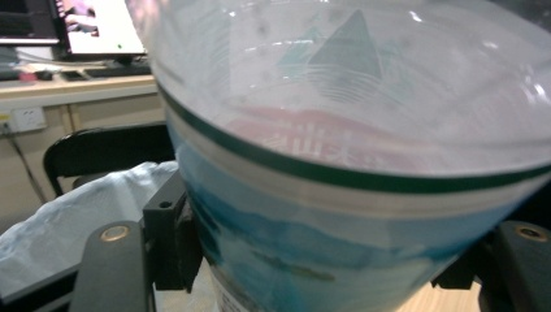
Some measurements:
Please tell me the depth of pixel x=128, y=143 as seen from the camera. The depth is 81.6 cm.
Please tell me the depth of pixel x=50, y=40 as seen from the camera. The depth is 147.7 cm.
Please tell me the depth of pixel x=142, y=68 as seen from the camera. The depth is 162.7 cm.
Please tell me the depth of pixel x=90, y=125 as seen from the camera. The depth is 132.5 cm.
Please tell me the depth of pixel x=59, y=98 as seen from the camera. The depth is 118.5 cm.
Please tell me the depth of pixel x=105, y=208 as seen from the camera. The depth is 25.4 cm.
